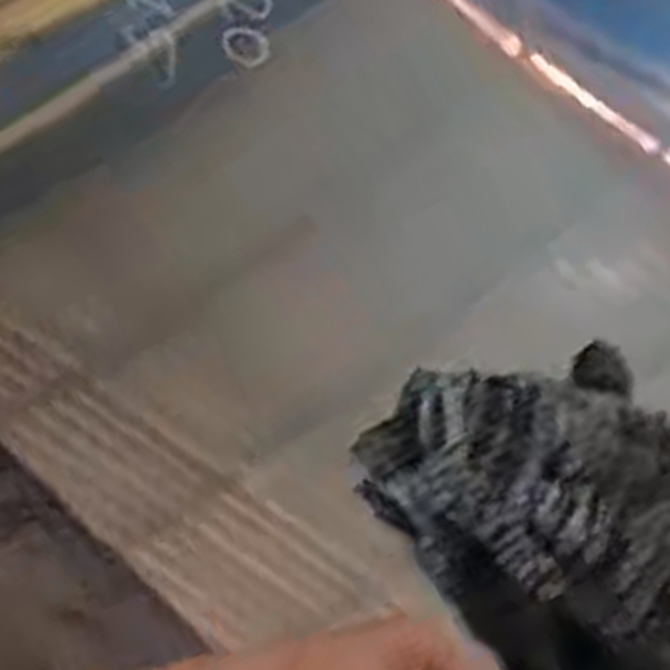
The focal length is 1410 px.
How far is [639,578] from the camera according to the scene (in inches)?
26.35

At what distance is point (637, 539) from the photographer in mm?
673

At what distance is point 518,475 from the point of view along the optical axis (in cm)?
67.0

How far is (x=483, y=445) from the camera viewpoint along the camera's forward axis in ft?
2.204

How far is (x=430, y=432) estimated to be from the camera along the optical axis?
0.685m

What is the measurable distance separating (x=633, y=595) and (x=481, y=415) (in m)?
0.110

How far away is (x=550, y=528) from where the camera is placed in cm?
66.1

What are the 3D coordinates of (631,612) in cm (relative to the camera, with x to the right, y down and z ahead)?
(13.9, 13.0, 66.4)

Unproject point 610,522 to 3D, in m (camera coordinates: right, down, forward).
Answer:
(0.132, 0.089, 0.672)

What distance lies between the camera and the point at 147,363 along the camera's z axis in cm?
255.2

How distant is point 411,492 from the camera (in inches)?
27.05

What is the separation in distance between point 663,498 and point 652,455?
2.2cm

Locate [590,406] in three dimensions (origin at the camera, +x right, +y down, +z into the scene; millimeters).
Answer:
(126, 35, 694)

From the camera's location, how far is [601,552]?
2.188ft
